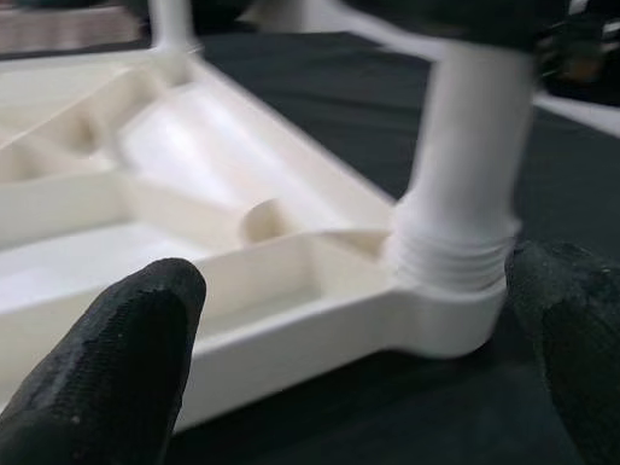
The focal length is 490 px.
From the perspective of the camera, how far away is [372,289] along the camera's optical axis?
20.8cm

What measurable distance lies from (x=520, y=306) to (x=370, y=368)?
129mm

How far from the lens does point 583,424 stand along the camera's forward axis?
73mm

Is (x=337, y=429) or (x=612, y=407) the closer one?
(x=612, y=407)

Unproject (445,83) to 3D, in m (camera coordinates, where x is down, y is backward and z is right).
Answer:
(-0.051, -0.163, 0.047)

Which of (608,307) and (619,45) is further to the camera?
(619,45)

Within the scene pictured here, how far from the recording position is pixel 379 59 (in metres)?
0.762

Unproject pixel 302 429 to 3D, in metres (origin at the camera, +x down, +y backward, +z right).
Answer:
(0.075, -0.190, -0.003)

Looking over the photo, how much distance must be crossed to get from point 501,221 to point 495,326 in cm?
7.0

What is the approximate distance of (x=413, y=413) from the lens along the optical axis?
194mm

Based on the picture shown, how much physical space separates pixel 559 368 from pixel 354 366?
0.141 meters

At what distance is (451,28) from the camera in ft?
0.469

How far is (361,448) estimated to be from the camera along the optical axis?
0.598 feet

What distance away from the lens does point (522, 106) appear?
0.158 metres

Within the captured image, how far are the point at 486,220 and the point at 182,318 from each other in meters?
0.131

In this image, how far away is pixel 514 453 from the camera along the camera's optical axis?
0.579ft

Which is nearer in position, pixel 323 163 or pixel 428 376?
pixel 428 376

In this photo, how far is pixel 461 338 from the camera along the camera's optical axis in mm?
203

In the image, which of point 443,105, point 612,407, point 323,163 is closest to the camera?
point 612,407

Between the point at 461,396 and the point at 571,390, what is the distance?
131mm

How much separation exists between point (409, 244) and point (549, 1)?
0.098m

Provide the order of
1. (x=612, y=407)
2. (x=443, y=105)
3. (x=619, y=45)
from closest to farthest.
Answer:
(x=612, y=407) < (x=619, y=45) < (x=443, y=105)

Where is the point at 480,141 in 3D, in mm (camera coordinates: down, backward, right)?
(-31, -165, 59)
